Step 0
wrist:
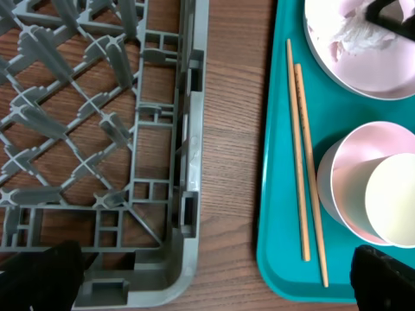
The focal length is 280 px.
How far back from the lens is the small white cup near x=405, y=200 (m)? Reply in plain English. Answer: 0.222 metres from the camera.
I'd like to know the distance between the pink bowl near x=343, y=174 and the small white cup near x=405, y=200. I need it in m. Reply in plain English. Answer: About 0.055 metres.
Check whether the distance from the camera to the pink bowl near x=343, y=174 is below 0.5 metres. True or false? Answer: true
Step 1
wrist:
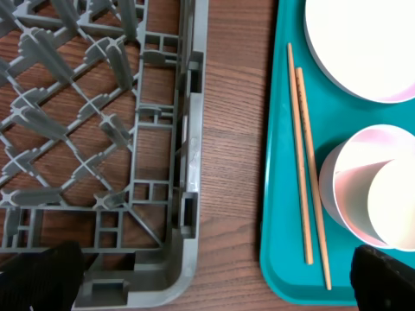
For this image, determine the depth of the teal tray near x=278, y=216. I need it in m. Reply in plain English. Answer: The camera is 0.292 metres from the teal tray near x=278, y=216.
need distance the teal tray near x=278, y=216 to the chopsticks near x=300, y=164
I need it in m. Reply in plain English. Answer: They're about 0.060 metres apart.
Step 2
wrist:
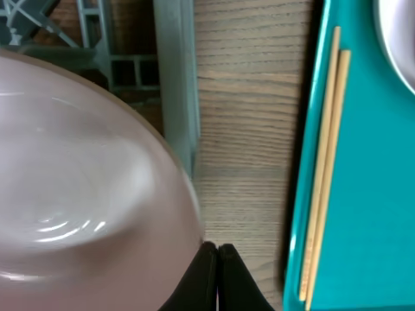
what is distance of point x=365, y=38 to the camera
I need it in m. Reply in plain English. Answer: Estimated at 0.193 metres.
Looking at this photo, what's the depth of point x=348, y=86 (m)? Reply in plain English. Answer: I'd say 0.204 metres.
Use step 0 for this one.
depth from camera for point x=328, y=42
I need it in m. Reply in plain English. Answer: Approximately 0.312 metres.
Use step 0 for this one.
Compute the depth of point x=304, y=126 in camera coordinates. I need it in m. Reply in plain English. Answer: About 0.304 metres from the camera.
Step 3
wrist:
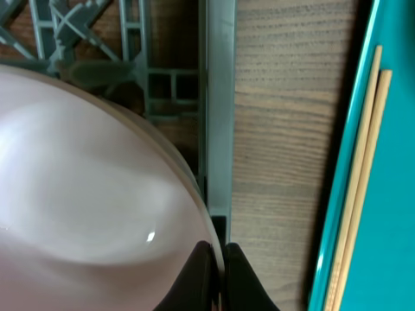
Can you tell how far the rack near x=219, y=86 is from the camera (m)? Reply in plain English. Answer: 0.098 metres or so.
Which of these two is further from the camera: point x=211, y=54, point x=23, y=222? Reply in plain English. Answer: I'd go with point x=23, y=222.
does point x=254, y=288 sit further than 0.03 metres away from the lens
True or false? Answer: true
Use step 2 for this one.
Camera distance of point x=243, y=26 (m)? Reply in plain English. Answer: Close to 0.190 metres.
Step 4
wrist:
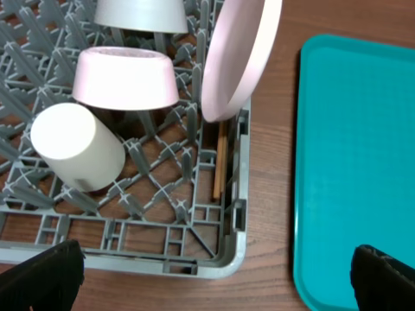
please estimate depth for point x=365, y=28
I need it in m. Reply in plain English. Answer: I'd say 0.483 metres.
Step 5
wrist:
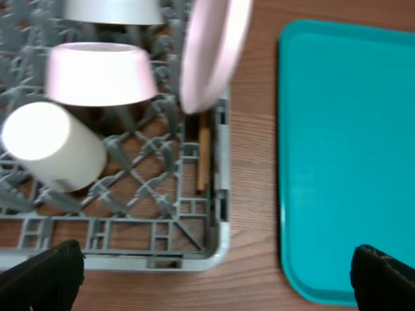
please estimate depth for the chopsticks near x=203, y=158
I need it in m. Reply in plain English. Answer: Estimated at 0.343 metres.
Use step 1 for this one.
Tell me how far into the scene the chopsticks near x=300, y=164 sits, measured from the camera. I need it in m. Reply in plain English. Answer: About 0.298 metres.
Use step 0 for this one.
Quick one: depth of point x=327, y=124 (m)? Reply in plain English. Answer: It's about 0.312 metres away.
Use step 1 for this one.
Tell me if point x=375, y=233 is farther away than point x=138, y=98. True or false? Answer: false
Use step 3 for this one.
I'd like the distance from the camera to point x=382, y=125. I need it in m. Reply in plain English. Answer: The camera is 0.199 metres from point x=382, y=125.
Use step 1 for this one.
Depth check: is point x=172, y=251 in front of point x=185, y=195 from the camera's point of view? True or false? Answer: false
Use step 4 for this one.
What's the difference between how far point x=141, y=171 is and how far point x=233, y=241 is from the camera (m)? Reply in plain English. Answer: Roughly 0.081 metres.
